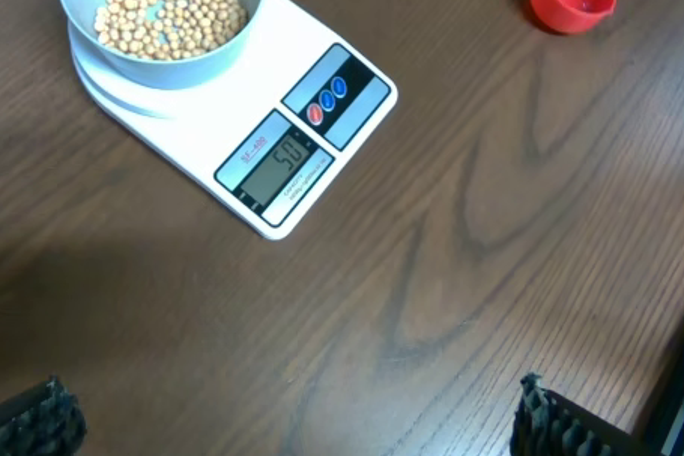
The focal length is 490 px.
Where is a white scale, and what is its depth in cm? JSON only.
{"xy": [232, 128], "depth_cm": 33.1}
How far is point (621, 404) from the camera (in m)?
0.34
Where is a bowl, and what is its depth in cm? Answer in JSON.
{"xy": [182, 77], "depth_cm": 29.9}
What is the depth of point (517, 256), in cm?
35.5
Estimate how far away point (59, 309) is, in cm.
30.7
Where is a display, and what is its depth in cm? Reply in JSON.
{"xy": [289, 154], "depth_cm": 33.6}
